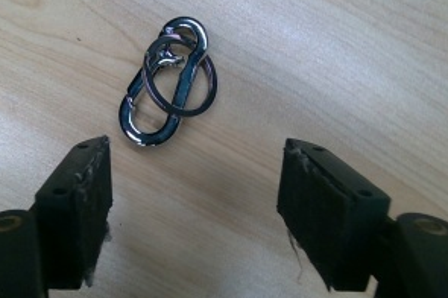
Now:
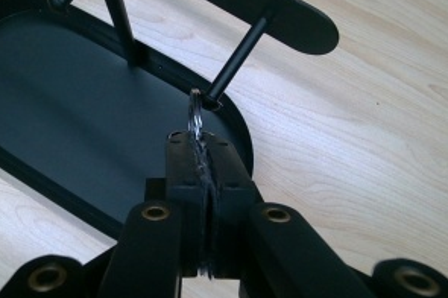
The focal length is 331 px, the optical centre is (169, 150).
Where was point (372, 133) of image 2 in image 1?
out of view
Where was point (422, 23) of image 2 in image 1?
out of view
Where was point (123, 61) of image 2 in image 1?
out of view
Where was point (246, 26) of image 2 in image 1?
out of view
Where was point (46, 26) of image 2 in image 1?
out of view
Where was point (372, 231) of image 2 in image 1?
out of view
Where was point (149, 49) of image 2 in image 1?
out of view
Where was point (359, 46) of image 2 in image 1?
out of view
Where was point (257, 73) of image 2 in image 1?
out of view
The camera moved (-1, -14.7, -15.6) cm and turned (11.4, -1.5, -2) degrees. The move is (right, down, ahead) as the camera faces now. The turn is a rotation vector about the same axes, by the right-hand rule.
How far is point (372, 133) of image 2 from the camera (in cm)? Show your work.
In image 1: out of view, so can't triangulate
Depth ≈ 30.1 cm
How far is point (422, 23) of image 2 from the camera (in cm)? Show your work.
In image 1: out of view, so can't triangulate
Depth ≈ 31.5 cm
